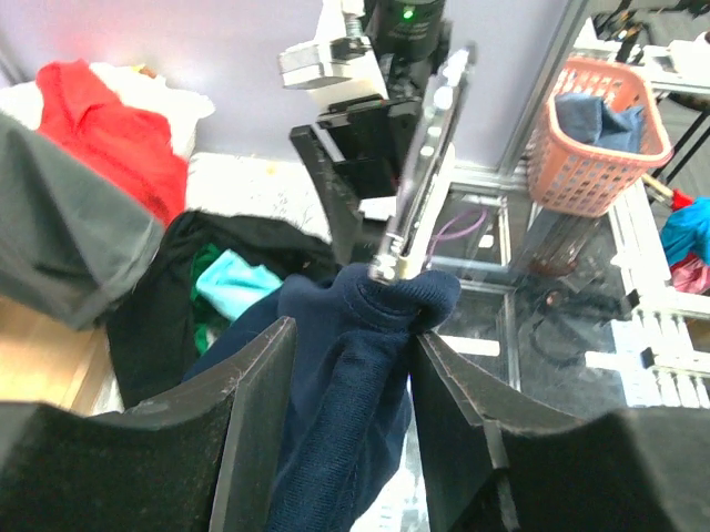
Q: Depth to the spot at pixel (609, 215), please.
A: Around 87.2 cm.
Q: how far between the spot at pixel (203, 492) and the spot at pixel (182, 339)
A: I'd say 46.8 cm.
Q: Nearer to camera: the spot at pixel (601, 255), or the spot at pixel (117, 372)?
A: The spot at pixel (117, 372) is in front.
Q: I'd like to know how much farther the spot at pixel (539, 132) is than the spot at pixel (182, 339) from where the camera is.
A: The spot at pixel (539, 132) is farther by 33.1 cm.
